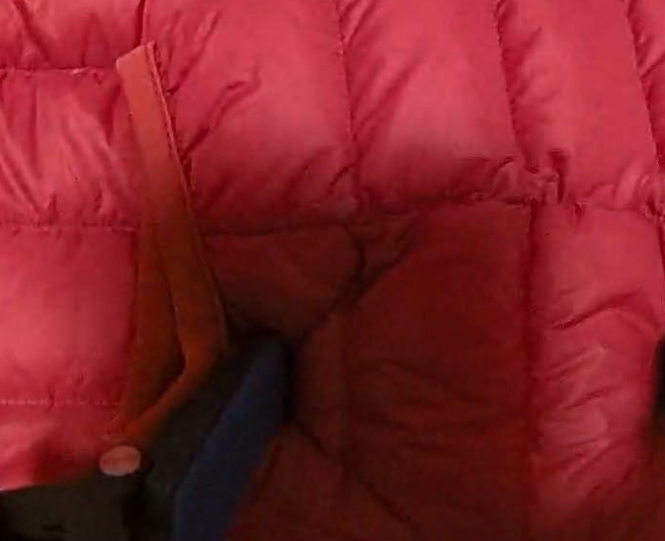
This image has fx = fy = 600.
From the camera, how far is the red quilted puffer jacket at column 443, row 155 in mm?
about 109 millimeters
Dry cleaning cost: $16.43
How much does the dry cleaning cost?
The dry cleaning costs $16.43.
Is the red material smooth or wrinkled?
Wrinkled
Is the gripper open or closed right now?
I can't tell for sure, because the gripper isn't shown clearly enough in this view.
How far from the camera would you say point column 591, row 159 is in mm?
about 109 millimeters
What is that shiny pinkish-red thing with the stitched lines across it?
Quilted, padded fabric, like a puffer jacket
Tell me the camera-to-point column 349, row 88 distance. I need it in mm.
about 111 millimeters
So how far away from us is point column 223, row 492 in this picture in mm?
about 89 millimeters
